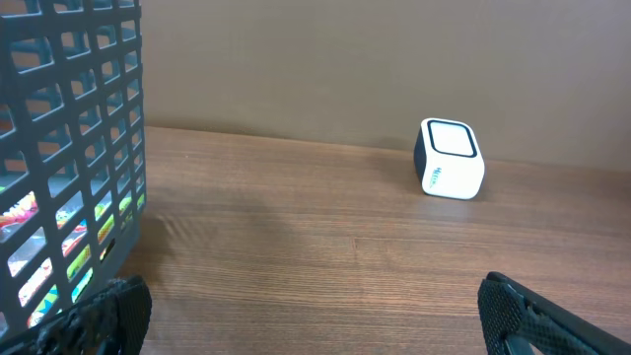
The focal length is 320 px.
1. Given that the white barcode scanner won't move, must the basket at (73, 191) go left or right to reach it?
Right.
2. Does moving the basket at (73, 191) to where the white barcode scanner is mean moving it farther from the camera or closer to the camera?
Farther.
